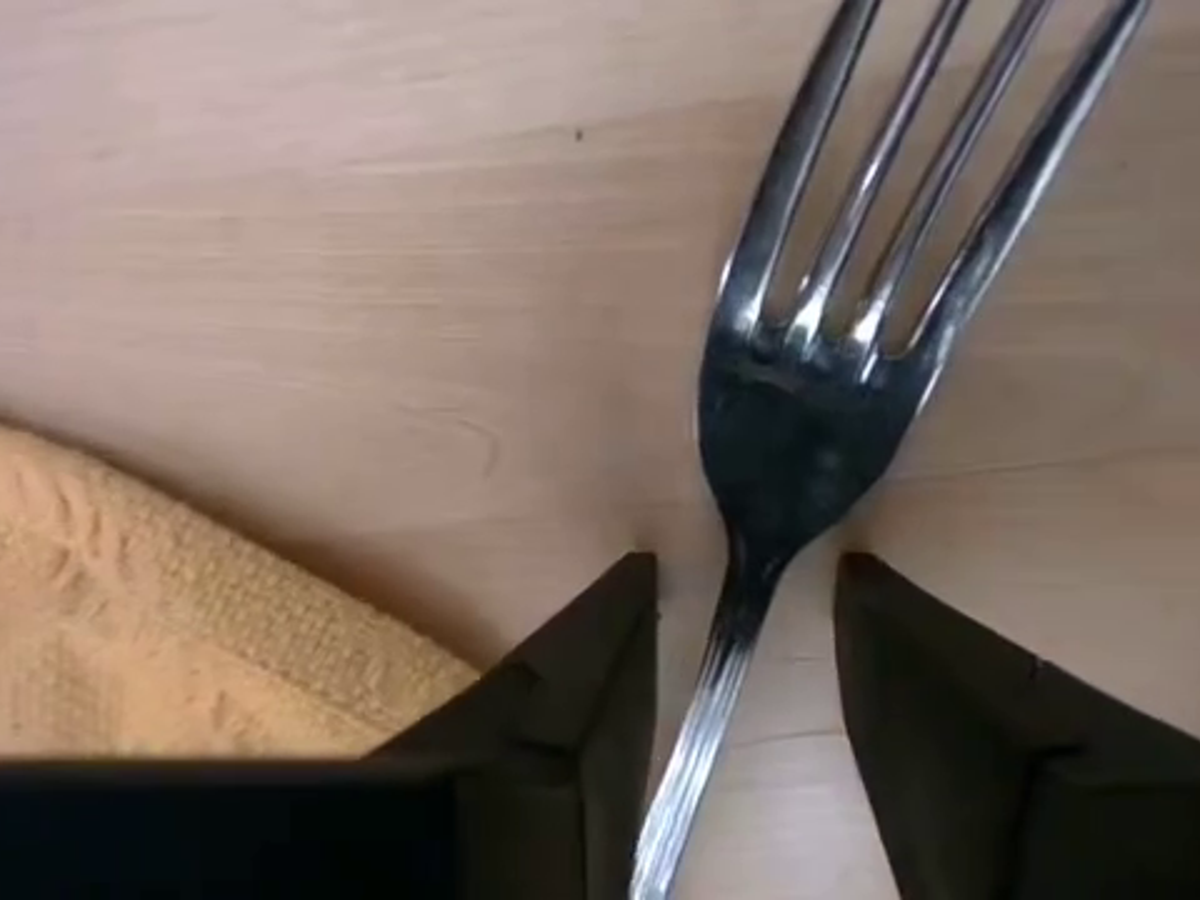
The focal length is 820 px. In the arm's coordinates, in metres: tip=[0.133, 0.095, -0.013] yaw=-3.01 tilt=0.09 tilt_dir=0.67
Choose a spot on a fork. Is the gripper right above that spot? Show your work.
Fork: at (818, 411)
Going straight down, the gripper lands at: (756, 582)
Error right in the image ≈ 0.006 m
Error up in the image ≈ 0.027 m
Image right, in the arm's axes = (cos(yaw), sin(yaw)) = (cos(-3.01), sin(-3.01)) = (-0.991, -0.131)
Image up, in the arm's axes = (-sin(yaw), cos(yaw)) = (0.131, -0.991)
Move = error right × image right + error up × image up = 0.006 × (-0.991, -0.131) + 0.027 × (0.131, -0.991) = (-0.002, -0.028) m
Target = tip + move = (0.133, 0.095) + (-0.002, -0.028) = (0.131, 0.067) m
Distance to move = √((-0.002)² + (-0.028)²) = 0.028 m
Lined up (within 0.02 m)? 0.028 ≥ 0.02, so no
